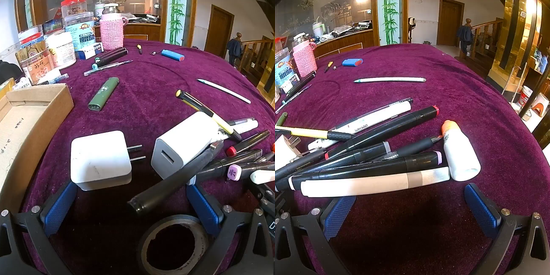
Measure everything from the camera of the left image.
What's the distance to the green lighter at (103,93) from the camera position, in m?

0.177

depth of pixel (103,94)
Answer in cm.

17.7

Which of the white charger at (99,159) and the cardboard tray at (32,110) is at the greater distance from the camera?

cardboard tray

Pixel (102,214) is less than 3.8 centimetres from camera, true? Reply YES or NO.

NO

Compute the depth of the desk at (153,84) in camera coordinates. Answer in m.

0.219

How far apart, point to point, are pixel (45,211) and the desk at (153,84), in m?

0.233

